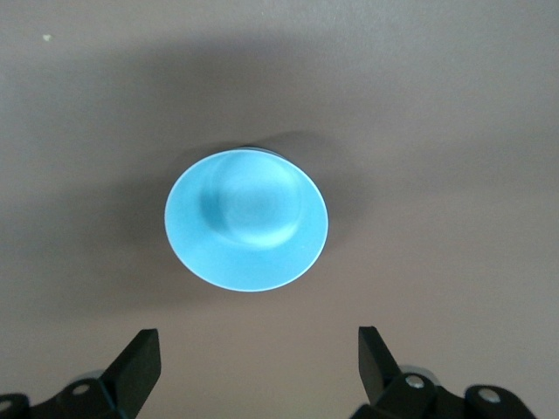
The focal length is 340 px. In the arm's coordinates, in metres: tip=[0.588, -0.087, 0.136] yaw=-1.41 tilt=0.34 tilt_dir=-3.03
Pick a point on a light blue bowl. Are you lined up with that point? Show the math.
Light blue bowl: at (247, 216)
Going straight down, the gripper lands at: (269, 206)
Gap right in the image ≈ -0.020 m
Gap up in the image ≈ -0.009 m
Image right, in the arm's axes = (cos(yaw), sin(yaw)) = (cos(-1.41), sin(-1.41)) = (0.160, -0.987)
Image up, in the arm's axes = (-sin(yaw), cos(yaw)) = (0.987, 0.160)
Move = gap right · image right + gap up · image up = -0.020 · (0.160, -0.987) + (-0.009) · (0.987, 0.160) = (-0.012, 0.018) m
New position = tip + move = (0.588, -0.087) + (-0.012, 0.018) = (0.576, -0.069) m
Length of the move = √((-0.012)² + 0.018²) = 0.022 m
Lined up (within 0.02 m)? 0.022 ≥ 0.02, so no
